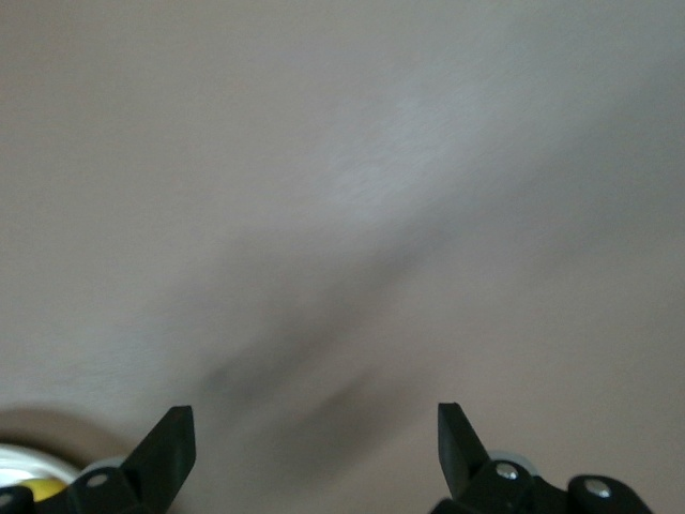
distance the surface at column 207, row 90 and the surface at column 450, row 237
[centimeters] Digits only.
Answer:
17.5
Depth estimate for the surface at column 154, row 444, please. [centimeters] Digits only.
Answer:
12.0
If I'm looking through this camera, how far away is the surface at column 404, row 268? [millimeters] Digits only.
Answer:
261
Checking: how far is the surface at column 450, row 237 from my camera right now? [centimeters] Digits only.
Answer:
25.9
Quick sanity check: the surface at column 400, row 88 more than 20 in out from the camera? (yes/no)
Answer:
no
